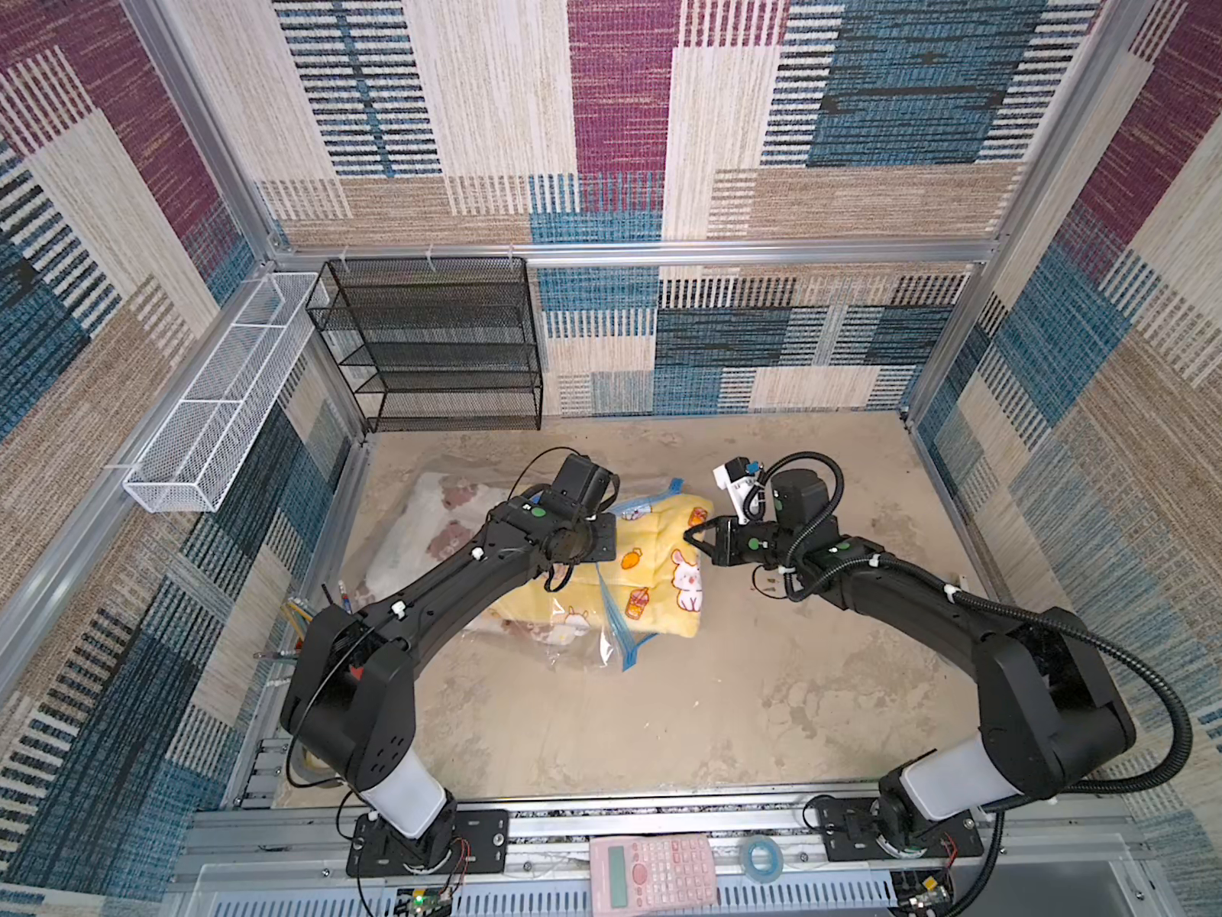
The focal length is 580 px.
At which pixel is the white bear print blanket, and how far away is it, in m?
(442, 507), 1.044 m
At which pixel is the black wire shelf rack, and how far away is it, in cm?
(447, 342), 111.9 cm
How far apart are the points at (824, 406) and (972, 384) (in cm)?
28.2
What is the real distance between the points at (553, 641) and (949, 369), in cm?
91.6
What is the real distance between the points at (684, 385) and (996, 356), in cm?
55.4
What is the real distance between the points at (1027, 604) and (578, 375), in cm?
88.7
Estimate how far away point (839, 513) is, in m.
0.697
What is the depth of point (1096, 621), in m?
0.802
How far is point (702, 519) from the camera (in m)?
0.849
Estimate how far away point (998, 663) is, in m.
0.449
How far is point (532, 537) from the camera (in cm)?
59.3
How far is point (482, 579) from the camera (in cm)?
54.8
